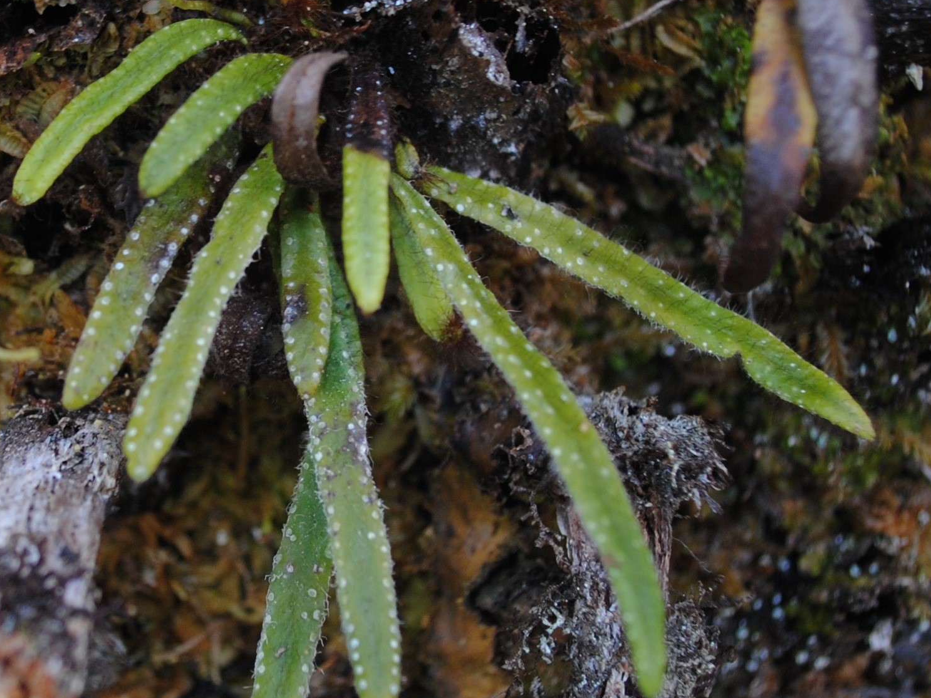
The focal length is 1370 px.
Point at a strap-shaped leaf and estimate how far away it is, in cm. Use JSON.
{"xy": [556, 436], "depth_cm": 9.8}
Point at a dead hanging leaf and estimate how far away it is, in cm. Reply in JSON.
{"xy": [772, 134], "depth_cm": 9.5}
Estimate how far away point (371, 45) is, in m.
0.113
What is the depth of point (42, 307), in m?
0.119
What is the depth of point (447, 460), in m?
0.123
